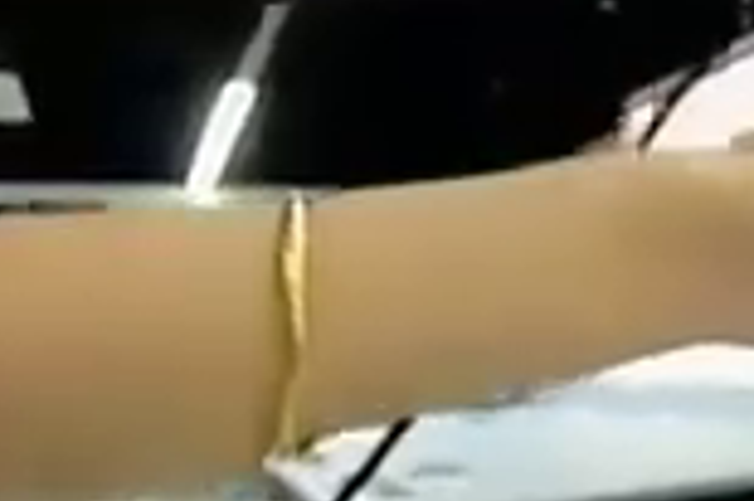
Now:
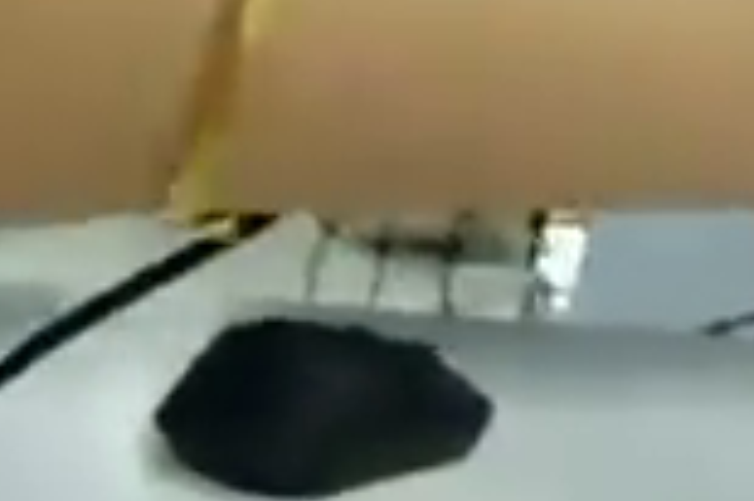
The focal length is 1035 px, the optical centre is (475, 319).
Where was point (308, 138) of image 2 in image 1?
moved
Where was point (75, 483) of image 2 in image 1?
out of view
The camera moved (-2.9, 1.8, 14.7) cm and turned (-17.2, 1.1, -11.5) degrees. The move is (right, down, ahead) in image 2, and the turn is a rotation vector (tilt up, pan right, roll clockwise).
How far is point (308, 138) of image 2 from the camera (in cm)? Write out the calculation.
In image 1: it moved, so can't triangulate
Depth by eye ≈ 14.6 cm
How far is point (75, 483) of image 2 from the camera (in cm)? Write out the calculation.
In image 1: out of view, so can't triangulate
Depth by eye ≈ 24.6 cm
